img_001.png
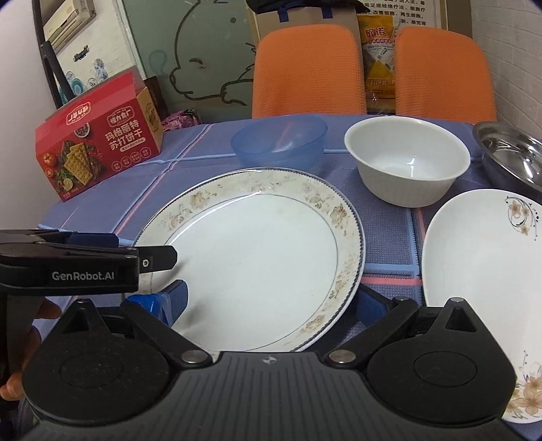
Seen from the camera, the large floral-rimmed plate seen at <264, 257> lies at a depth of sixteen centimetres.
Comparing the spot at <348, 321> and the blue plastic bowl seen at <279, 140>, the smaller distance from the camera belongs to the spot at <348, 321>.
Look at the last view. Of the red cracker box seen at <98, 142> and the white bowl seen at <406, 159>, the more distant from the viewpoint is the red cracker box.
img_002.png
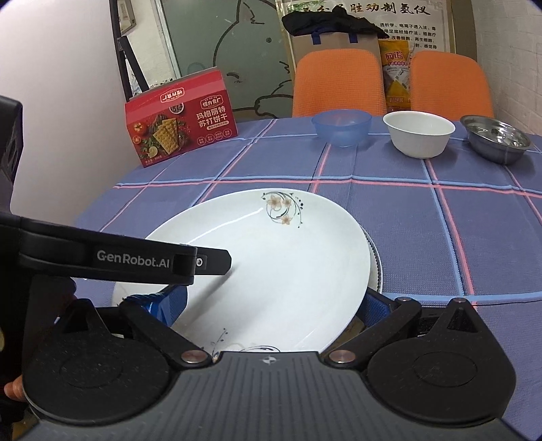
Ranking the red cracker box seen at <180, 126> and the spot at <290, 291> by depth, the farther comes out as the red cracker box seen at <180, 126>.
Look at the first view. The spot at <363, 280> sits sixteen centimetres from the camera.
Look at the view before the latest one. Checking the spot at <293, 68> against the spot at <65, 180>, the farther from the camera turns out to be the spot at <293, 68>.
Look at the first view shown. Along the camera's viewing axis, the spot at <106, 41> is one hundred fourteen centimetres out.
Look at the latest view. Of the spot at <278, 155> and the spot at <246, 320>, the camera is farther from the spot at <278, 155>.
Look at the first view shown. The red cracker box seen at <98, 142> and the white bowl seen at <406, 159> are forty-three centimetres apart.
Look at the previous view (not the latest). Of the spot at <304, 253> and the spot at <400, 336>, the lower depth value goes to the spot at <400, 336>.
